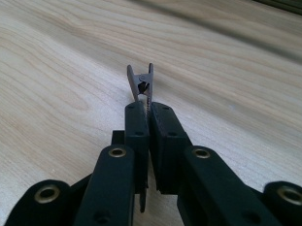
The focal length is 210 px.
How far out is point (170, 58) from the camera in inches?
5.92

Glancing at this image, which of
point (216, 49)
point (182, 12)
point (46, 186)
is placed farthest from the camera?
point (182, 12)

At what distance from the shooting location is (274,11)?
0.183m

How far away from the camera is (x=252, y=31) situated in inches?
6.67

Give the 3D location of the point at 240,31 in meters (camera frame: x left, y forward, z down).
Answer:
(-0.068, 0.169, -0.063)

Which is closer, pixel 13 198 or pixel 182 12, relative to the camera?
pixel 13 198

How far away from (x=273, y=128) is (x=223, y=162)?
7.5cm

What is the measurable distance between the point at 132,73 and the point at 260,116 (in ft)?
0.263

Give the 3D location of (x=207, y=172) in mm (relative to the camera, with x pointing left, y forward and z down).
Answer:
(-16, 64, 17)

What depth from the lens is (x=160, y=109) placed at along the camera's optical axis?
0.096 metres

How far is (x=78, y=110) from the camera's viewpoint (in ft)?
0.408

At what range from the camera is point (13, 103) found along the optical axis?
0.408 feet

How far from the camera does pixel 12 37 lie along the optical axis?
0.506ft

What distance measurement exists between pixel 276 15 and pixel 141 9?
110 mm

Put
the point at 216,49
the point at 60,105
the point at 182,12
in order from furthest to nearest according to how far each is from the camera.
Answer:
the point at 182,12
the point at 216,49
the point at 60,105

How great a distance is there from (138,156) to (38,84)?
0.096 meters

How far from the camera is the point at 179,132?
79 mm

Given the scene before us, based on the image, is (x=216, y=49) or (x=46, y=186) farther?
(x=216, y=49)

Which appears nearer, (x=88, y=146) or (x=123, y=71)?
(x=88, y=146)

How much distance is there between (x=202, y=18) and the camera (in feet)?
0.575

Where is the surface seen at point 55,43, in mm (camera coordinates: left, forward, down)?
(72, 152, -52)

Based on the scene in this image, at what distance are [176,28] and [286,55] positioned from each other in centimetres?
8.0

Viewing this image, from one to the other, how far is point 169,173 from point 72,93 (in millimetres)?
84
